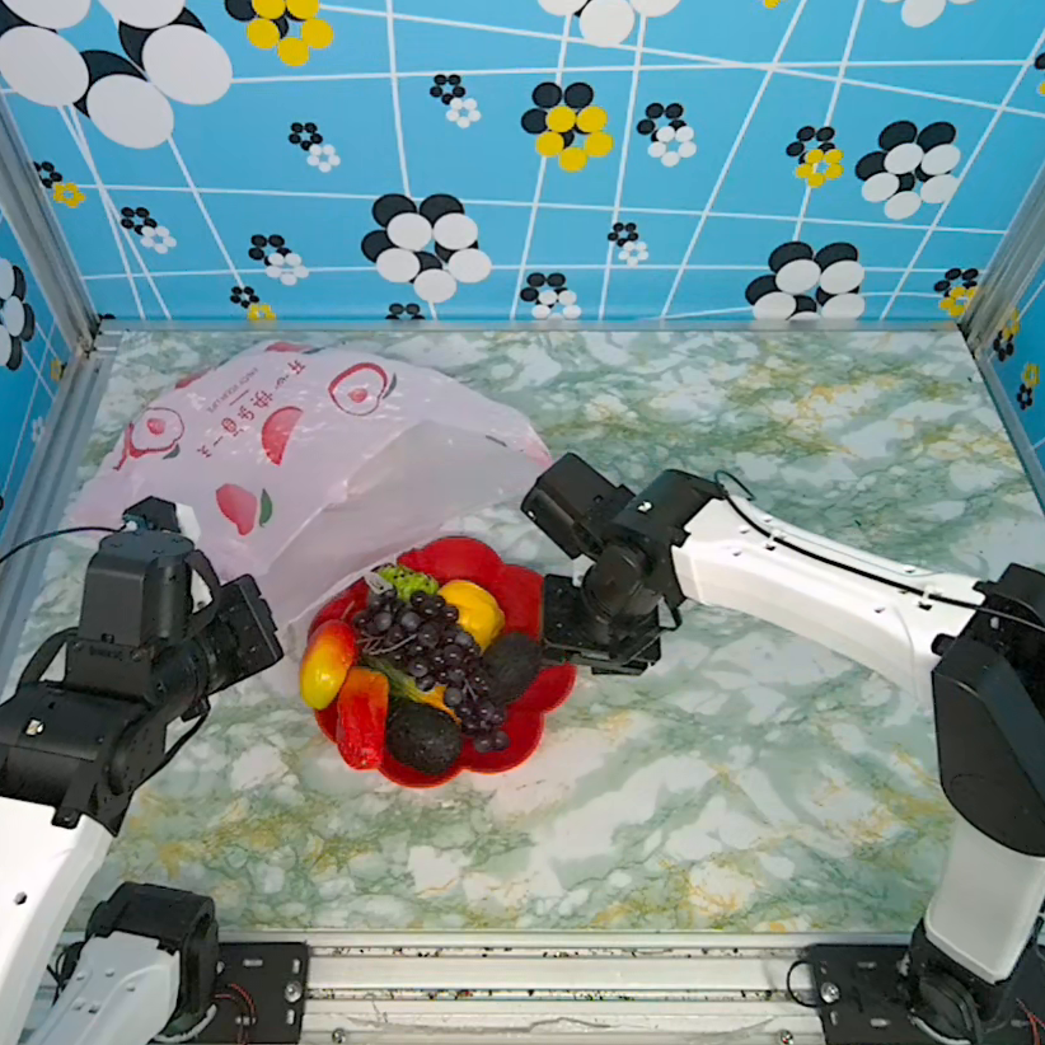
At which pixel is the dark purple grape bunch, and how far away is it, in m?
(418, 631), 0.849 m
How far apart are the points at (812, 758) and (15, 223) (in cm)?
103.7
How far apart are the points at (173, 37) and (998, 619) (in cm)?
90.1
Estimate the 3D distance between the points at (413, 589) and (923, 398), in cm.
68.7
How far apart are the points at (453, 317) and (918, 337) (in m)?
0.612
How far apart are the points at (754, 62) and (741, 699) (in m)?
0.652
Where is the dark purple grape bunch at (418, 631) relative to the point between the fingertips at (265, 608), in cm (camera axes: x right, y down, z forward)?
12.2, 3.8, 8.1
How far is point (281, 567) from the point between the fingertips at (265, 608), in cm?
10.6
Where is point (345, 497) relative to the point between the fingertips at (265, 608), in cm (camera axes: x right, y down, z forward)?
4.9, -7.9, 12.6
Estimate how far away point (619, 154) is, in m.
1.086
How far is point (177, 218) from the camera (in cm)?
114.4
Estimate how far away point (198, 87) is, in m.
1.015
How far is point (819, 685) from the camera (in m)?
0.922
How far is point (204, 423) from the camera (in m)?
0.916
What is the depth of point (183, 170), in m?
1.093
